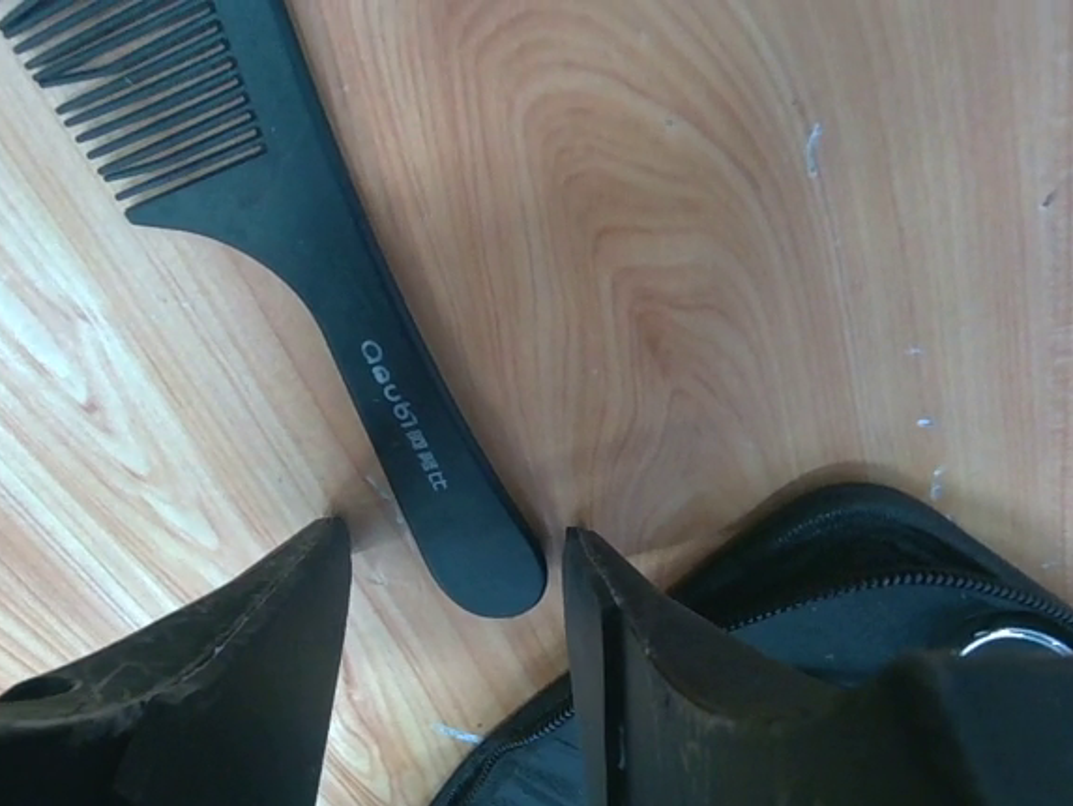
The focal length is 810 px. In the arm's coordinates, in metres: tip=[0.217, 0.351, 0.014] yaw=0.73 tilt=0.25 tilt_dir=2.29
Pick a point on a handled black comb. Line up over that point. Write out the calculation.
Handled black comb: at (197, 117)
Where the gripper would land: (452, 542)
Gap right in the picture ≈ -0.030 m
Gap up in the picture ≈ 0.076 m
Picture right, in the arm's axes = (cos(yaw), sin(yaw)) = (cos(0.73), sin(0.73)) = (0.745, 0.667)
Picture up, in the arm's axes = (-sin(yaw), cos(yaw)) = (-0.667, 0.745)
Move = gap right * picture right + gap up * picture up = -0.030 * (0.745, 0.667) + 0.076 * (-0.667, 0.745) = (-0.073, 0.037) m
New position = tip + move = (0.217, 0.351) + (-0.073, 0.037) = (0.144, 0.388) m
Length of the move = sqrt((-0.073)^2 + 0.037^2) = 0.082 m
Lined up to begin with (within 0.02 m)? 0.082 >= 0.02, so no
